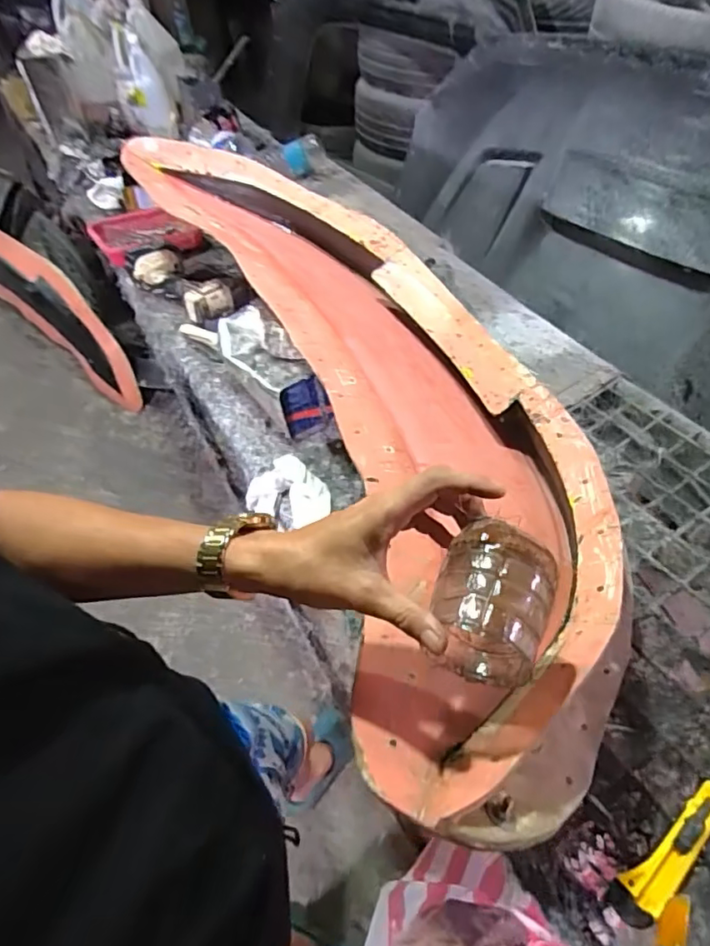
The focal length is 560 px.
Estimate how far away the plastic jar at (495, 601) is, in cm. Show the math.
Edges: (515, 526), (468, 681)
Physical size: about 10.5 cm
Size in pixels = sqrt((515 - 468)^2 + (681 - 526)^2) = 162 px
Depth = focal length * physical size / size in pixels = 560 * 10.5 / 162 = 36.3 cm
